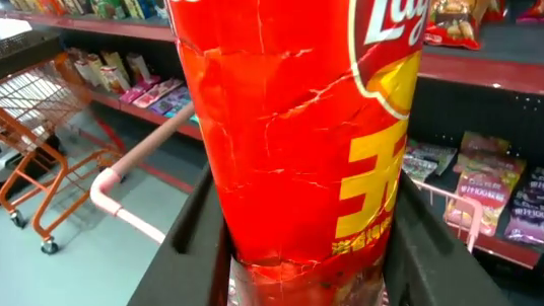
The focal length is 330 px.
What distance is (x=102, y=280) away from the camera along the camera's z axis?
1492 millimetres

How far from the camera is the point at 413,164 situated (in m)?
0.880

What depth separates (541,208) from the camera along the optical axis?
2.415ft

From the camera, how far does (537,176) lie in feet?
2.634

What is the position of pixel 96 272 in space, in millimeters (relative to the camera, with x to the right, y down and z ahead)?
(-821, 560, 1532)

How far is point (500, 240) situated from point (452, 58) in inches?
17.22

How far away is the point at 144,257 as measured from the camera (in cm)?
152.1

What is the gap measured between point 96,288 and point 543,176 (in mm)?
1696

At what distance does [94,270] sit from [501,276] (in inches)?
65.10

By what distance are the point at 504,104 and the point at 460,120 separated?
11.3cm

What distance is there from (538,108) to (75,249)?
76.66 inches

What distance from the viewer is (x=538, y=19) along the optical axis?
0.596 metres

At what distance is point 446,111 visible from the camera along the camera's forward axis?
0.928 m

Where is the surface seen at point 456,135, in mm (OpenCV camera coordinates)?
(533, -51, 951)

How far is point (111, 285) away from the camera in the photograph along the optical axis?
1.463 metres

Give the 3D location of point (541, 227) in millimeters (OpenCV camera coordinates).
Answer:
(582, 161, 697)

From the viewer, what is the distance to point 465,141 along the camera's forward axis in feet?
3.064
